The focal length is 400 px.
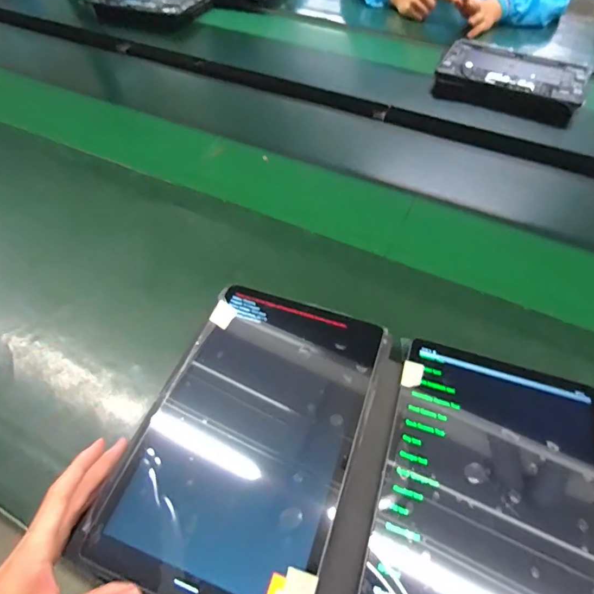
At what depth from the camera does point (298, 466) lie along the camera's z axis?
0.33 m

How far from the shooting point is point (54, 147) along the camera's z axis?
2.103 feet

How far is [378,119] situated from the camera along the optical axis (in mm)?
685

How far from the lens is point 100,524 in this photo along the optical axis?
307 millimetres

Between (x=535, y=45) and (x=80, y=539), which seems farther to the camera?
(x=535, y=45)

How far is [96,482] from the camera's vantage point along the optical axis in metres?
0.32

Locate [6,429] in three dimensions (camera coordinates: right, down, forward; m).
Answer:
(-0.269, 0.122, 0.384)

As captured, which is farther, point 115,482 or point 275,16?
point 275,16

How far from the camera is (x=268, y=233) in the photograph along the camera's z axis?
51.0cm

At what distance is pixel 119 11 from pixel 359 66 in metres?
0.57

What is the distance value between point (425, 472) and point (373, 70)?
3.037 feet

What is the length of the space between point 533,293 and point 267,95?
57.5cm

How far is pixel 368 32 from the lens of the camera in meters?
0.94

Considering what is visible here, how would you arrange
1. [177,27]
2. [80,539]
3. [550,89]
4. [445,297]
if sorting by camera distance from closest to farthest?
[80,539], [445,297], [550,89], [177,27]

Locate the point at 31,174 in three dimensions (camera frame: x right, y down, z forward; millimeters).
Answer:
(-408, -190, 624)

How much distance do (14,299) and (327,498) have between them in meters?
0.44

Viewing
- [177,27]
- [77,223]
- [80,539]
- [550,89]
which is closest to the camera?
[80,539]

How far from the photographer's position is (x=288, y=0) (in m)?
1.05

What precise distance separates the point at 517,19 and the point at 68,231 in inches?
41.63

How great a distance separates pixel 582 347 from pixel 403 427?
221 millimetres

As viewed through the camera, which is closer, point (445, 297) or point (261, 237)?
point (445, 297)

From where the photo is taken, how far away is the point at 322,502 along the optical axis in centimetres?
30.9

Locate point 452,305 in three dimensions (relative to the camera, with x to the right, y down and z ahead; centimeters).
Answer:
(16.9, 0.9, 43.6)
